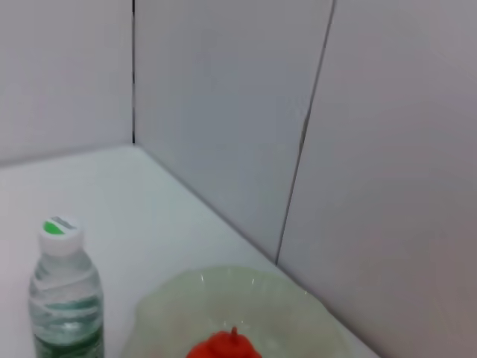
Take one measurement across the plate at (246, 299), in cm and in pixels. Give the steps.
Physical size ≈ 19.6 cm
Opposite edges: (136, 311), (328, 311)
Size in pixels = 328 − 136 = 192 px
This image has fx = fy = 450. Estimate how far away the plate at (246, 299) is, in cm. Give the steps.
Distance from the camera = focal length × physical size / size in pixels = 450 × 19.6 / 192 = 45.9 cm
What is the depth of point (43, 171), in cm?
71.7
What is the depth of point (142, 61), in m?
0.76
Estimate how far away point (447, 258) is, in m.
0.42
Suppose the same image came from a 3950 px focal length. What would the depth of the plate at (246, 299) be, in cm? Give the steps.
Distance from the camera = focal length × physical size / size in pixels = 3950 × 19.6 / 192 = 403.2 cm
